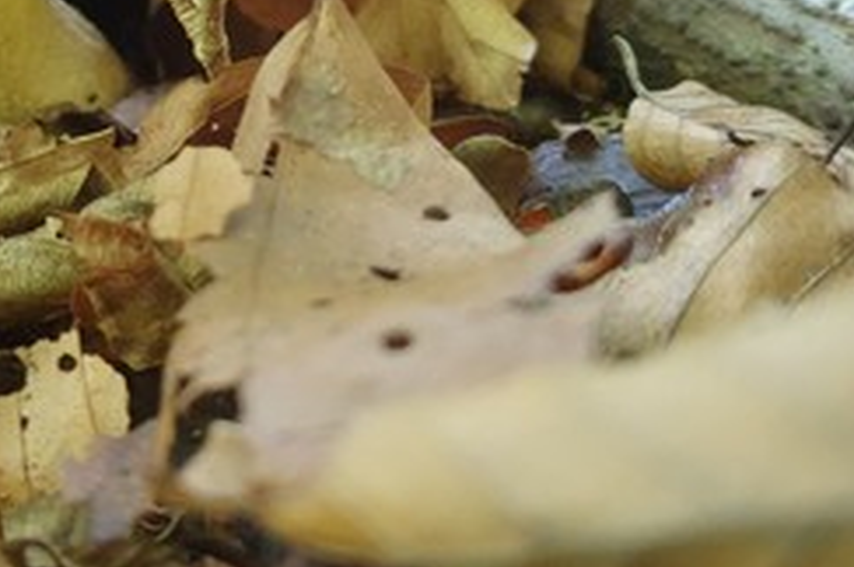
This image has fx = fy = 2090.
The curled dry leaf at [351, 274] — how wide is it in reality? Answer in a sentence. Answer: Side to side, the width of the curled dry leaf at [351, 274] is about 47 millimeters.
